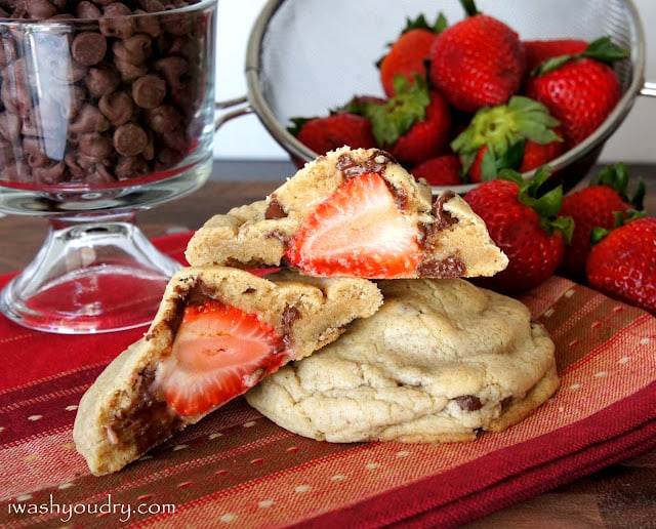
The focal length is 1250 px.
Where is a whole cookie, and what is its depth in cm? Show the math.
Pixel: (417, 371)
Edge pixels: (251, 405), (552, 343)
Apparent span = √((552 - 251)² + (405 - 343)²) = 307 px
Real span ≈ 8.7 cm
Distance = focal length · real span / apparent span = 1250 · 8.7 / 307 = 35.4 cm
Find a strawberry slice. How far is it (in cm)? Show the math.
Pixel: (357, 234)
Edge pixels: (290, 242), (416, 227)
Apparent span = √((416 - 290)² + (242 - 227)²) = 127 px
Real span ≈ 3.6 cm
Distance = focal length · real span / apparent span = 1250 · 3.6 / 127 = 35.4 cm
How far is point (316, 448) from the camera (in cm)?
34.8
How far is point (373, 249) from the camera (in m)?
0.357
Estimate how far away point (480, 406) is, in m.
0.344
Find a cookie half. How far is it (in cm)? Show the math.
Pixel: (353, 227)
Edge pixels: (205, 224), (485, 227)
Apparent span = √((485 - 205)² + (227 - 224)²) = 280 px
Real span ≈ 8.0 cm
Distance = focal length · real span / apparent span = 1250 · 8.0 / 280 = 35.7 cm
